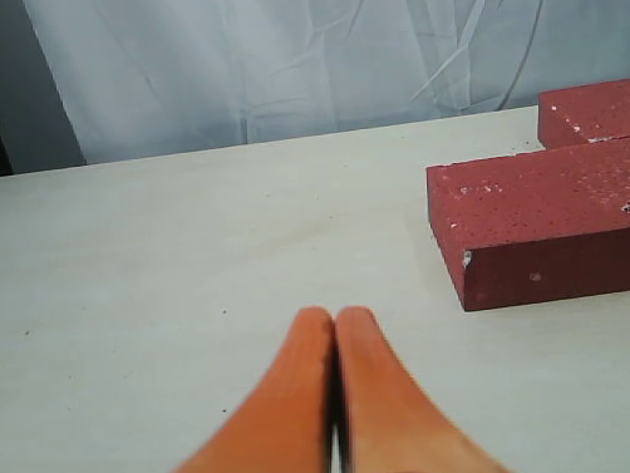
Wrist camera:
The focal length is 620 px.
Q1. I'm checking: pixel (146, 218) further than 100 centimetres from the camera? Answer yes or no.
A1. No

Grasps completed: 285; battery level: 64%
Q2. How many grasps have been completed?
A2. 285 grasps

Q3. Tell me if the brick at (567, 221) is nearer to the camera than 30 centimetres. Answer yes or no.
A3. No

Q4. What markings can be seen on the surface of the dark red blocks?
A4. They have small pale specks and chips on them.

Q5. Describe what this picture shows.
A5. An orange two-fingered gripper points over a pale tabletop with dark red blocks on the right and a light sheet hanging behind.

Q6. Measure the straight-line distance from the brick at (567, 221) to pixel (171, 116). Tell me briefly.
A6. 49.6 centimetres

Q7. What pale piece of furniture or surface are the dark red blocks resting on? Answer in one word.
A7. Table

